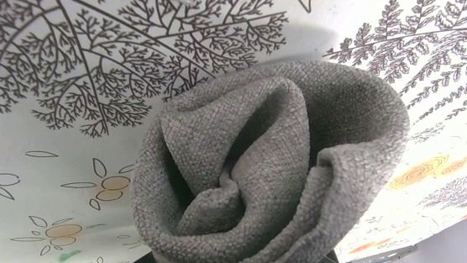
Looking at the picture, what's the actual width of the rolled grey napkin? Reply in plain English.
Somewhere near 7.0 cm.

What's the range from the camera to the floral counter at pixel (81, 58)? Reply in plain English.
Its depth is about 7.0 cm.

